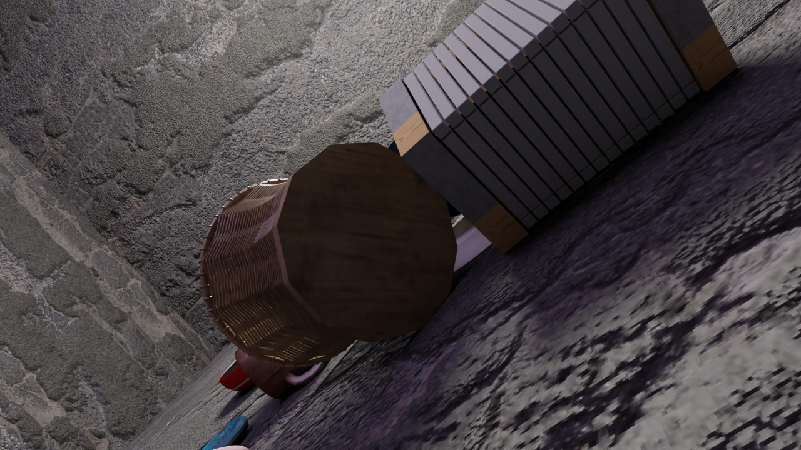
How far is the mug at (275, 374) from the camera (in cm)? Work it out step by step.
Endpoints: (234, 354), (324, 367)
True span ≈ 12.0 cm
Span in the image = sqrt((324 - 234)^2 + (367 - 354)^2) = 91 px
Focal length ≈ 570 px
Distance from the camera = focal length * true span / span in the image = 570 * 12.0 / 91 = 75.2 cm
